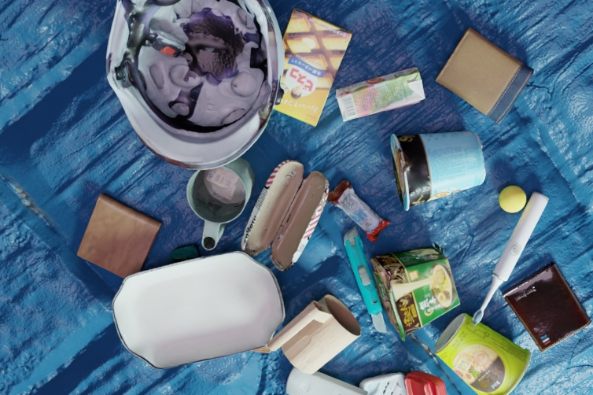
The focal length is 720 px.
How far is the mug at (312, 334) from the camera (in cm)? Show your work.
Opposite edges: (288, 361), (347, 308)
Real size ≈ 12.3 cm
Apparent size = √((347 - 288)² + (361 - 308)²) = 79 px
Distance from the camera = focal length · real size / apparent size = 720 · 12.3 / 79 = 112.1 cm
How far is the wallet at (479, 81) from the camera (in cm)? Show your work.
Opposite edges: (451, 54), (516, 98)
Real size ≈ 11.1 cm
Apparent size = √((516 - 451)² + (98 - 54)²) = 78 px
Distance from the camera = focal length · real size / apparent size = 720 · 11.1 / 78 = 102.5 cm
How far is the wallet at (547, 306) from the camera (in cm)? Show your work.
Opposite edges: (527, 277), (566, 338)
Real size ≈ 11.5 cm
Apparent size = √((566 - 527)² + (338 - 277)²) = 72 px
Distance from the camera = focal length · real size / apparent size = 720 · 11.5 / 72 = 115.0 cm
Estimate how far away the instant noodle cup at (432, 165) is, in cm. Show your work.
Opposite edges: (394, 169), (485, 169)
Real size ≈ 13.2 cm
Apparent size = 485 - 394 = 91 px
Distance from the camera = focal length · real size / apparent size = 720 · 13.2 / 91 = 104.4 cm
